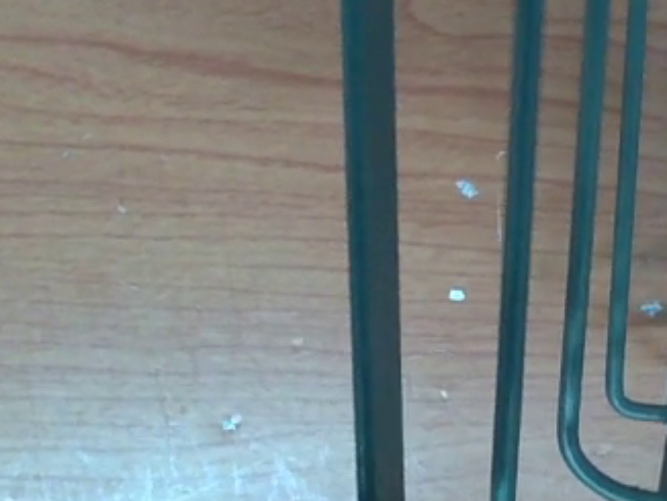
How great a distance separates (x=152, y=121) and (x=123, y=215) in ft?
0.07

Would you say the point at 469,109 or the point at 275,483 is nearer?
the point at 469,109

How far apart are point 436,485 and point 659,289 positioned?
6.7 centimetres

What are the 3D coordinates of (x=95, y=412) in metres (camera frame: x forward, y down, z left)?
(0.185, 0.037, 0.054)

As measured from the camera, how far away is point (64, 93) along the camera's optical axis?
170 mm

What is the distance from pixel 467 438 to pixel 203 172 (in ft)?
0.27

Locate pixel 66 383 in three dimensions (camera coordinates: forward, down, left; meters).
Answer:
(0.184, 0.030, 0.060)

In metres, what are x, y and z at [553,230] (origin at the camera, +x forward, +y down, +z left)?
(0.168, -0.004, -0.047)

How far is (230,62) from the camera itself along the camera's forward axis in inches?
6.52

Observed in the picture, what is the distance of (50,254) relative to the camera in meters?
0.18

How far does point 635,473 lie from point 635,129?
78 millimetres

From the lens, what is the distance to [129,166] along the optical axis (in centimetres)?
17.2

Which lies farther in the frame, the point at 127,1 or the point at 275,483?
the point at 275,483

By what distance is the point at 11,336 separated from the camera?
0.18 meters

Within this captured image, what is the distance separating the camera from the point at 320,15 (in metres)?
0.16

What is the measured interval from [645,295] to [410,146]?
0.06 m

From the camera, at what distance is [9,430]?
18.7 cm

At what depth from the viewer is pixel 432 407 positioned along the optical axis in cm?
17.8

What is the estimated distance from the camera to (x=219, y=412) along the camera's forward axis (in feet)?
0.60

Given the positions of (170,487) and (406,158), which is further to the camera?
(170,487)

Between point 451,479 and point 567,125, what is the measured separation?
8.3cm
